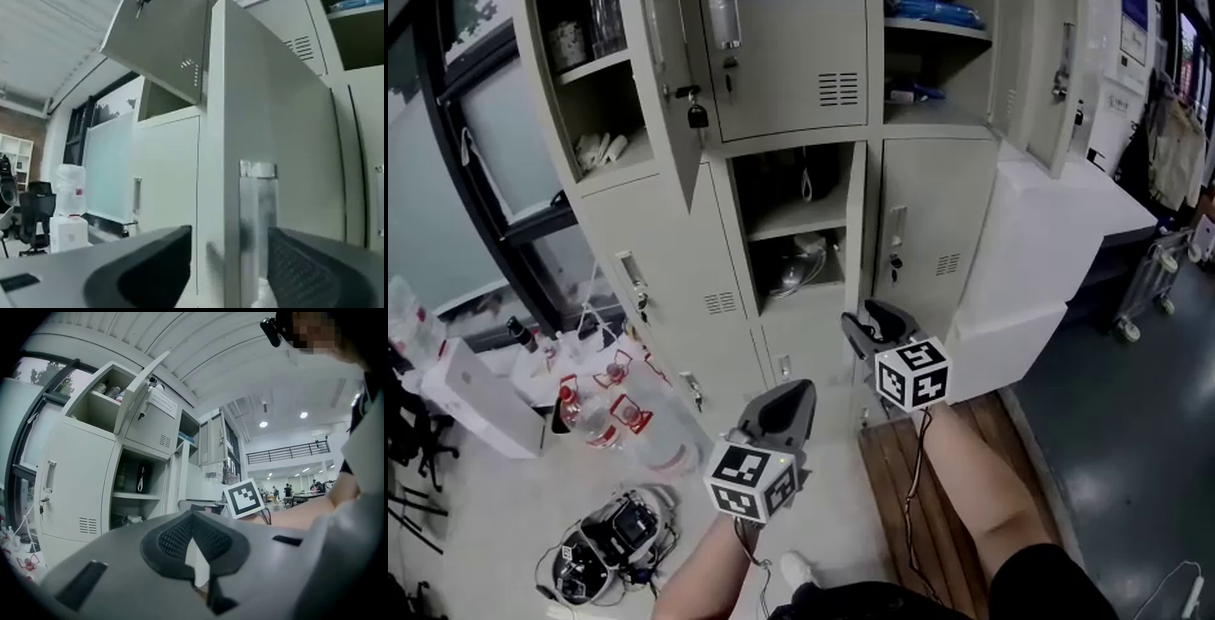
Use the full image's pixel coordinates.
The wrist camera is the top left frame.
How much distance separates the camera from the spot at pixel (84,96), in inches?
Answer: approximately 123.2 inches
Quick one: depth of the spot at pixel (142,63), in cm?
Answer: approximately 31.4 centimeters
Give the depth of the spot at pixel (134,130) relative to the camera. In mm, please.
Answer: approximately 614 millimeters
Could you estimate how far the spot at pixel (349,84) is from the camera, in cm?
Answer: approximately 23.1 centimeters
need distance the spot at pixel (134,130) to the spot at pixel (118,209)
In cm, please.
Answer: approximately 172.3 centimeters
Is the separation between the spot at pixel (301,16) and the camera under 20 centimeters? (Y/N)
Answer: N
